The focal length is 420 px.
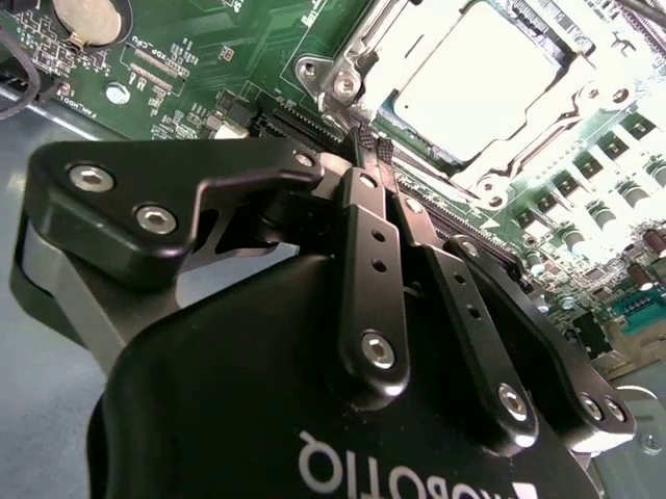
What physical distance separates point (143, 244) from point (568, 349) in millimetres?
103

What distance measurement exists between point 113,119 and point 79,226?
0.104m

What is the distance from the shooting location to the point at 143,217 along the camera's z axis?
0.073m

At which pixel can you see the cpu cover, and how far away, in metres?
(520,156), 0.155 metres

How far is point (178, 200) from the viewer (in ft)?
0.265

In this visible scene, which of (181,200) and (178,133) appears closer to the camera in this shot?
(181,200)

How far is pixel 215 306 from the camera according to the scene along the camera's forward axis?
0.072 meters

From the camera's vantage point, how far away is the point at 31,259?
0.077 metres

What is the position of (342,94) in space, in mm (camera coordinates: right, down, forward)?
(4, -52, 139)

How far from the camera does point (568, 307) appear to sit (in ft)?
0.711

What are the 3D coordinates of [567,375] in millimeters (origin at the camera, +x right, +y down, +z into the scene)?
(55, 30, 96)

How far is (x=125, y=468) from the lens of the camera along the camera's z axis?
49 mm

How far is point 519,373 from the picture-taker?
0.345 feet

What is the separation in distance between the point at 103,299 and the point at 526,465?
0.082 m

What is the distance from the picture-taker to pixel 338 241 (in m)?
0.100

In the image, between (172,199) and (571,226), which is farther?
(571,226)

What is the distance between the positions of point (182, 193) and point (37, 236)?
1.03 inches

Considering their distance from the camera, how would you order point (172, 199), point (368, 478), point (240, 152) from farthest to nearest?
1. point (240, 152)
2. point (172, 199)
3. point (368, 478)
